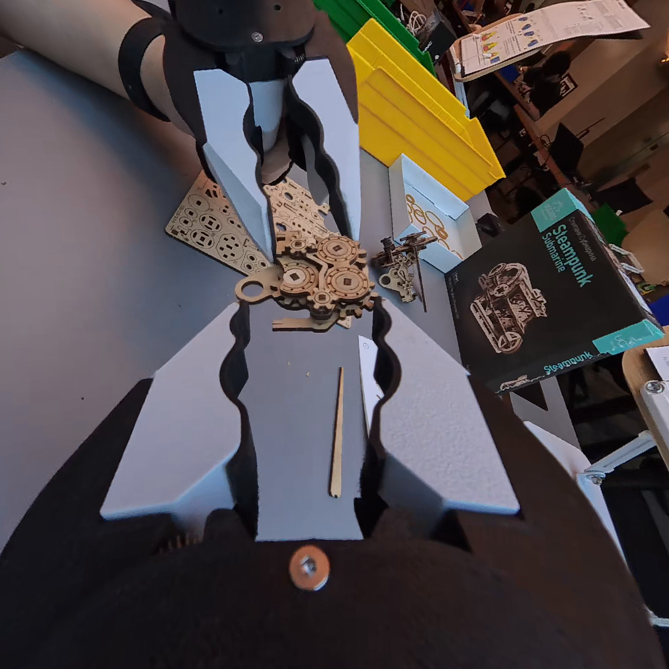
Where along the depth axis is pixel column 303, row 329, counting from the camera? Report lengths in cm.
Somewhere near 14.5 centimeters.

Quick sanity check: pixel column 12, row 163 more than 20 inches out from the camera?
no

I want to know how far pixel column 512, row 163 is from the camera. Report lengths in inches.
116.6 inches from the camera.

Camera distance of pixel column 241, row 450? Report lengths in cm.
The camera is 7.2 centimeters from pixel column 241, row 450.

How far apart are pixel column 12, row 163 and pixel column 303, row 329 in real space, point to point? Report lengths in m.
roughly 0.233 meters

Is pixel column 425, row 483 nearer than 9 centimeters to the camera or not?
yes

